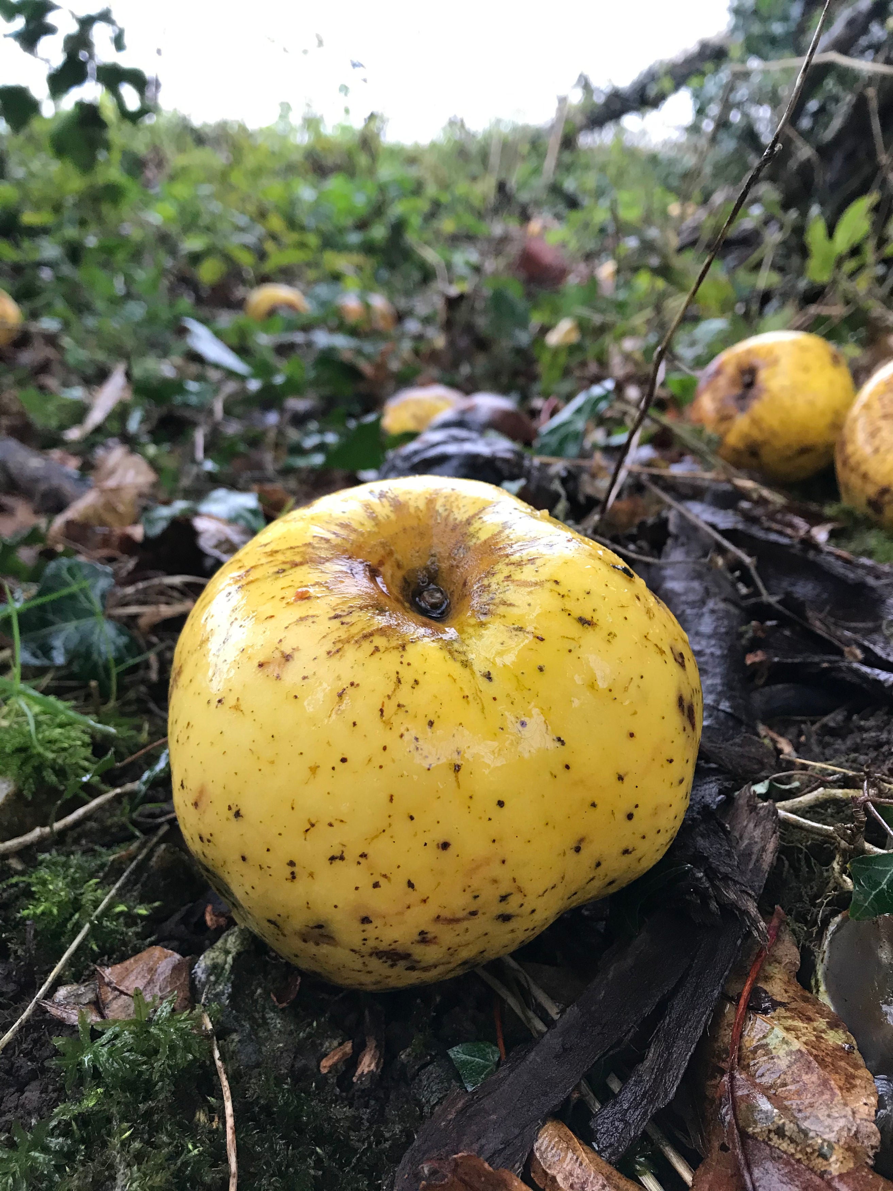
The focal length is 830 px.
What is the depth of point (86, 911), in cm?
14.7
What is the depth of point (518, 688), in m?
0.123
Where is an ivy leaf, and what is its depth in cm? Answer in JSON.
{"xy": [74, 622], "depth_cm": 19.8}
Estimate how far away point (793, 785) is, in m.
0.156
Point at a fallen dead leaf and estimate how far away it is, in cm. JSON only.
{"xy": [123, 986], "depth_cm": 13.9}
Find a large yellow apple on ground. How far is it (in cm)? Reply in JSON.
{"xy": [426, 730], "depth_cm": 11.7}
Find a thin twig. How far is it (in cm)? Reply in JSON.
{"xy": [713, 536], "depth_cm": 20.6}
